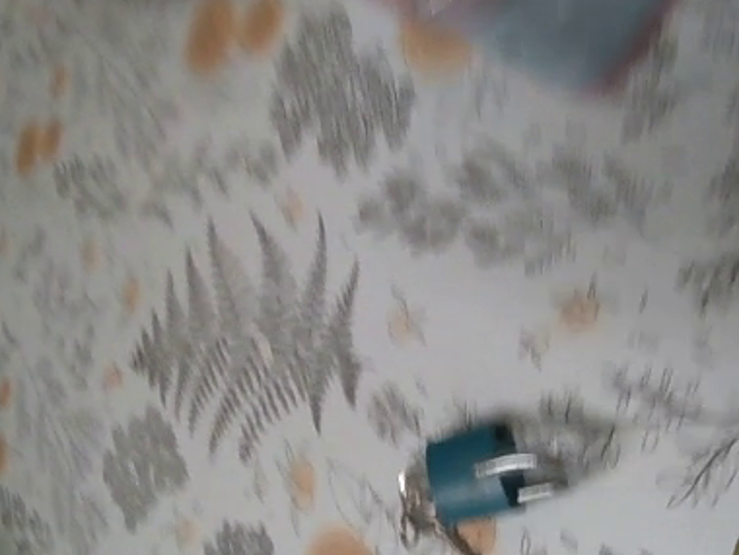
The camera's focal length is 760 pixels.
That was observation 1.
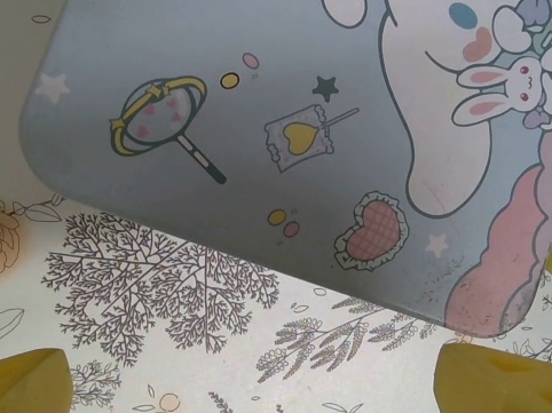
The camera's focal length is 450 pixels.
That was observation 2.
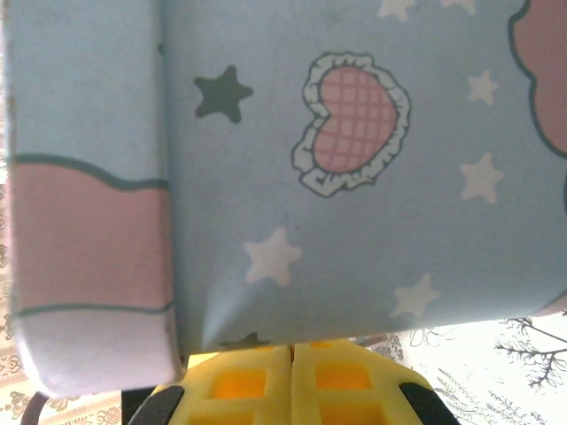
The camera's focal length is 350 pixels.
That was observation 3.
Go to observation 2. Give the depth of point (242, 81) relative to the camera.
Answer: Point (242, 81) lies at roughly 100 mm from the camera.
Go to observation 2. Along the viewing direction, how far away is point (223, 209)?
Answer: From where the picture was taken, point (223, 209) is about 99 mm away.
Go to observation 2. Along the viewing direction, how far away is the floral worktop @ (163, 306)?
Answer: Seen from the camera, the floral worktop @ (163, 306) lies at a depth of 165 mm.
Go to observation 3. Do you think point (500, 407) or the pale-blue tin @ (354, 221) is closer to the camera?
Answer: For point (500, 407) versus the pale-blue tin @ (354, 221), closer to the camera is the pale-blue tin @ (354, 221).
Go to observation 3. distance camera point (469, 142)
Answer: The camera sees point (469, 142) at a depth of 50 mm.
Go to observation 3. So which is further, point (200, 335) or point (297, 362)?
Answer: Comparing point (200, 335) with point (297, 362), the object at greater depth is point (297, 362).
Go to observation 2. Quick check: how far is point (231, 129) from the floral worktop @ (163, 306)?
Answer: The straight-line distance between point (231, 129) and the floral worktop @ (163, 306) is 91 mm.
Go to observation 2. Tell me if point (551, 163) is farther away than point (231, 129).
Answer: Yep.
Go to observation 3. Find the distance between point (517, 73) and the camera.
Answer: Seen from the camera, point (517, 73) lies at a depth of 50 mm.
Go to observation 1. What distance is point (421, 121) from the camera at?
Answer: The camera is separated from point (421, 121) by 252 mm.
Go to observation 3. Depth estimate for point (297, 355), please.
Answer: The camera is separated from point (297, 355) by 73 mm.
